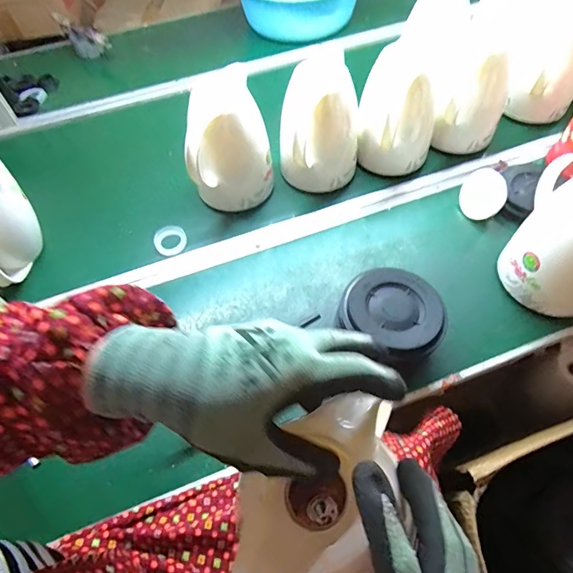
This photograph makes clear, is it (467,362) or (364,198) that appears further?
(364,198)

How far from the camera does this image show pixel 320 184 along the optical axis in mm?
775

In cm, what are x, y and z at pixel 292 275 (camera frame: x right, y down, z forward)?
(1.0, -1.8, 69.7)

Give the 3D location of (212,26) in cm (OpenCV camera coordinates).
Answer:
(-19.4, -68.0, 107.4)

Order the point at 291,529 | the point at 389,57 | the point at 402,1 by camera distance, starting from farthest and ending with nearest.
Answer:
the point at 402,1 → the point at 389,57 → the point at 291,529

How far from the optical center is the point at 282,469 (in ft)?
0.78

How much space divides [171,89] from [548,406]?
41.42 inches

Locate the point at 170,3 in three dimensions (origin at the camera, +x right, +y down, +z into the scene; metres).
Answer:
(-0.361, -0.881, 1.279)

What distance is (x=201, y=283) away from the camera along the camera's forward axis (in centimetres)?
68.4

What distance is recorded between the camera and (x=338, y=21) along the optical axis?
3.648ft

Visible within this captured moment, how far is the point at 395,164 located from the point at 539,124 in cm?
38.6

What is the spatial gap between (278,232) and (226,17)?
71.4 centimetres

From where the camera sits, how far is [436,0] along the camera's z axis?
0.83m

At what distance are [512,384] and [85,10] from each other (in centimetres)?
157.8

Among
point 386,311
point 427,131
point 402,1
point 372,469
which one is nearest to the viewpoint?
point 372,469

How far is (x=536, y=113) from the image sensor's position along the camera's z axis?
87.0 cm

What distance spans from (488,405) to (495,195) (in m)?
0.46

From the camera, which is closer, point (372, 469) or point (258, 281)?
point (372, 469)

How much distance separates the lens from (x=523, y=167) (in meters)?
0.82

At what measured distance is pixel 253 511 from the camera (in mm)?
259

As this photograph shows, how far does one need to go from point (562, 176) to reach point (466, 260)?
18.4cm

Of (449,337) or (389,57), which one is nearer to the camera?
(449,337)

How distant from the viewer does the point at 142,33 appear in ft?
3.33
